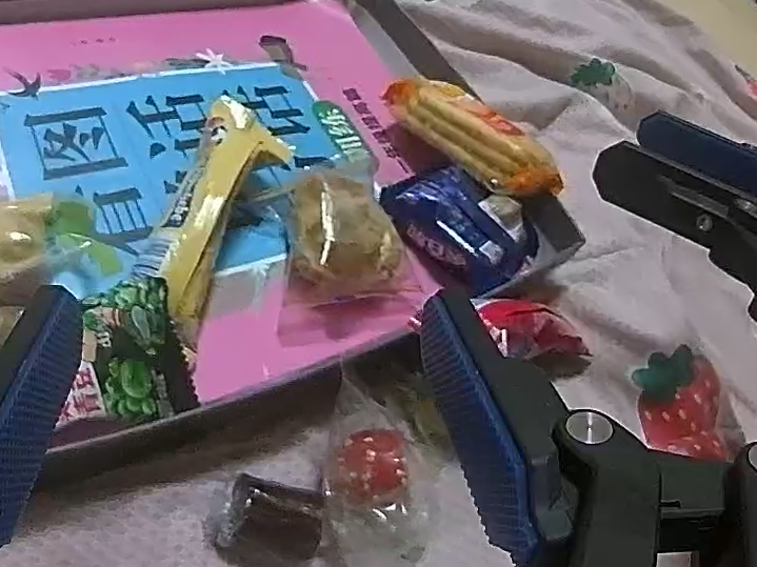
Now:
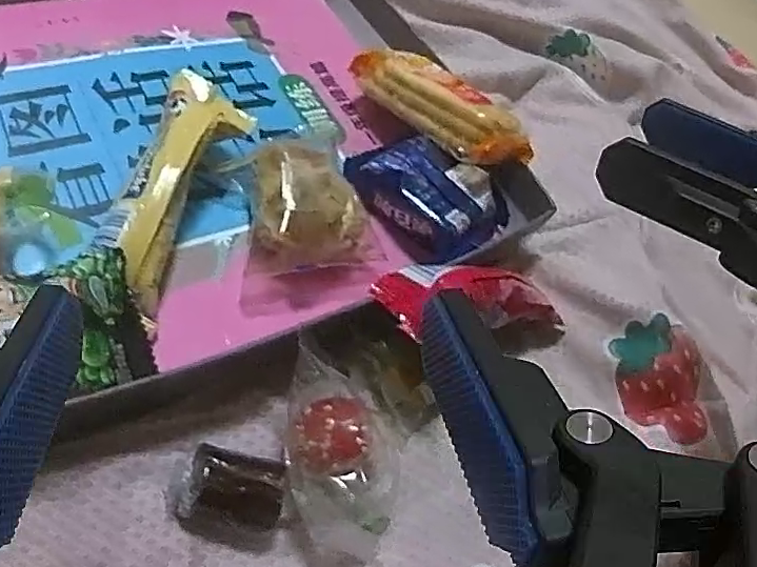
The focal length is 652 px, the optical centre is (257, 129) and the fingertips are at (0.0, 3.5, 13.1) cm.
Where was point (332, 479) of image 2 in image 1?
[373, 510]
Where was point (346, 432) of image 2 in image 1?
[387, 464]
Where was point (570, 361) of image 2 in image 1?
[594, 388]
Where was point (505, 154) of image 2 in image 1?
[538, 185]
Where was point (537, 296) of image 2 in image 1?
[567, 327]
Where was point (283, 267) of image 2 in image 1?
[322, 298]
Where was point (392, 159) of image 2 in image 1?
[426, 189]
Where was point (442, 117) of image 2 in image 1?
[475, 147]
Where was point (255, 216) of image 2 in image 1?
[293, 245]
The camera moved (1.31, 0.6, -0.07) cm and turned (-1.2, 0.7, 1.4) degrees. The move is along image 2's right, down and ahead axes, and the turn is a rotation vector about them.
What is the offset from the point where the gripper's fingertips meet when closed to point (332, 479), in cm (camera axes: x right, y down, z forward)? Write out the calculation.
In image 1: (373, 510)
Lens distortion: too large to triangulate
Depth by eye ≈ 17.7 cm
Right of the camera ≈ 2.3 cm
Down from the camera ≈ 10.6 cm
From the fingertips = (right, down, depth) - fingertips = (2.3, 10.6, 17.7) - (0.0, 3.5, 13.1) = (2.3, 7.1, 4.6) cm
Between the fingers? no
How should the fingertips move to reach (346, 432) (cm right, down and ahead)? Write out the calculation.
In image 1: (387, 464)
Lens distortion: too large to triangulate
Depth by eye ≈ 18.5 cm
Right of the camera ≈ 2.8 cm
Down from the camera ≈ 9.4 cm
From the fingertips = (right, down, depth) - fingertips = (2.8, 9.4, 18.5) - (0.0, 3.5, 13.1) = (2.8, 5.9, 5.4) cm
Between the fingers? no
